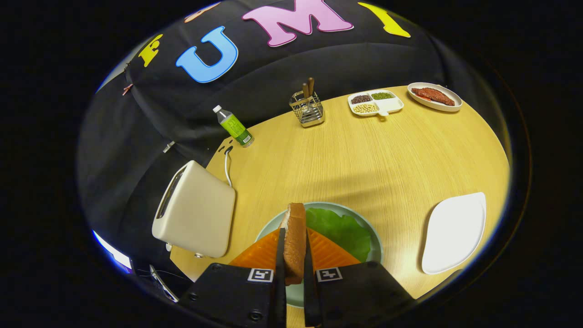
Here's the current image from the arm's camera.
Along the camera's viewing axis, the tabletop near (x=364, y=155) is 28 cm out.
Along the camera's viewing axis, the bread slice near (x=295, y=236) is 11 cm out.
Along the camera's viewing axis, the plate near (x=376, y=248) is 14 cm out.
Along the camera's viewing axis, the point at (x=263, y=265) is 8 cm out.
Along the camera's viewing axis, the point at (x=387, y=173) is 23 cm out.
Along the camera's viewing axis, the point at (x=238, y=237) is 28 cm out.
